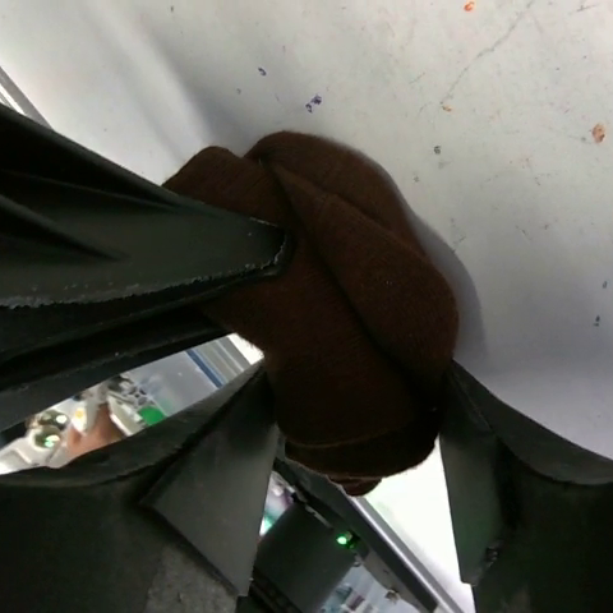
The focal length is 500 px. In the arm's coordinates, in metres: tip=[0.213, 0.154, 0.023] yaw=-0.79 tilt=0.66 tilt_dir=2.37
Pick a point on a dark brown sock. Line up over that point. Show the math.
Dark brown sock: at (354, 328)
Spot straight below the gripper: (390, 332)
Offset right in the image ~ 0.008 m, ignoring height (the point only appears left of the landing spot because of the viewpoint)
Offset up in the image ~ 0.035 m
Image right, in the arm's axes = (cos(yaw), sin(yaw)) = (cos(-0.79), sin(-0.79)) = (0.704, -0.710)
Image up, in the arm's axes = (-sin(yaw), cos(yaw)) = (0.710, 0.704)
Move = offset right * image right + offset up * image up = 0.008 * (0.704, -0.710) + 0.035 * (0.710, 0.704) = (0.030, 0.019) m
New position = tip + move = (0.213, 0.154) + (0.030, 0.019) = (0.243, 0.173) m
Distance to move = sqrt(0.030**2 + 0.019**2) = 0.036 m
Lined up before moving (within 0.02 m)? 0.036 >= 0.02, so no
